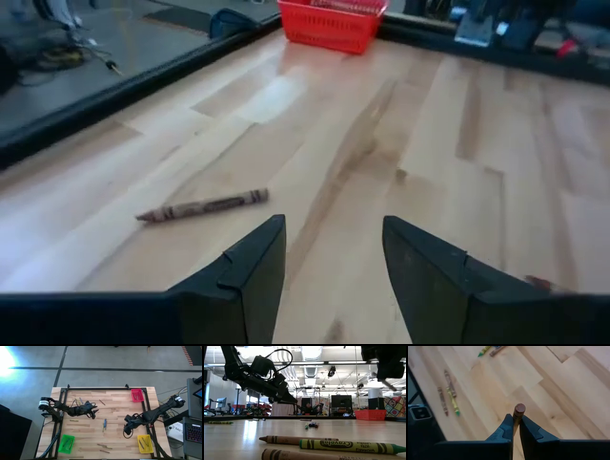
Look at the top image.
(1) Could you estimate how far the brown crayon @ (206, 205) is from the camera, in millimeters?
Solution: 220 millimetres
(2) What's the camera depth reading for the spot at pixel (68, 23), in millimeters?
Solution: 2643 millimetres
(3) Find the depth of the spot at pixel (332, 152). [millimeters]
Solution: 283 millimetres
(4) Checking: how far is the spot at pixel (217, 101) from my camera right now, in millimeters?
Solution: 336 millimetres
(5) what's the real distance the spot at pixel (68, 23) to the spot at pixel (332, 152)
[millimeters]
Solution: 3409 millimetres
